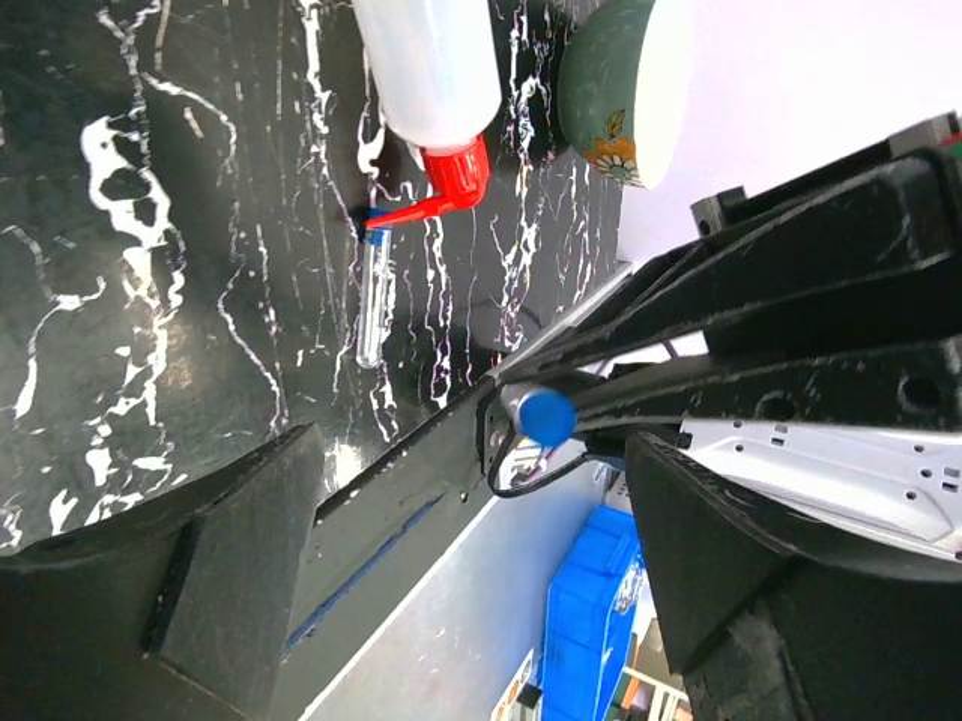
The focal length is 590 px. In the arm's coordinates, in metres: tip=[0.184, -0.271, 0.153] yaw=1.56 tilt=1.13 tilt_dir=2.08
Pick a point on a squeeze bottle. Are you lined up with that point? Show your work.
Squeeze bottle: at (429, 48)
Where the gripper would land if it went straight down: (134, 340)
Error right in the picture: about 0.130 m
Error up in the picture: about 0.104 m
Picture right, in the arm's axes = (cos(yaw), sin(yaw)) = (cos(1.56), sin(1.56)) = (0.011, 1.000)
Picture up, in the arm's axes = (-sin(yaw), cos(yaw)) = (-1.000, 0.011)
Move = error right * picture right + error up * picture up = 0.130 * (0.011, 1.000) + 0.104 * (-1.000, 0.011) = (-0.103, 0.131) m
Target = tip + move = (0.184, -0.271) + (-0.103, 0.131) = (0.081, -0.140) m
Distance to move = sqrt((-0.103)^2 + 0.131^2) = 0.167 m
Lined up (within 0.02 m)? 0.167 >= 0.02, so no
